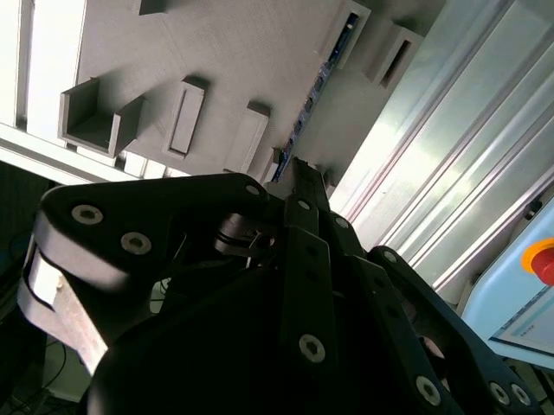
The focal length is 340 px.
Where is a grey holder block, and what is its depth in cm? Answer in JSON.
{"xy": [91, 129], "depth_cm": 24.0}
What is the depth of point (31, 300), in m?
0.08
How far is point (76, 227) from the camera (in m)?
0.07
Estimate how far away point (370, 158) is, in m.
0.27
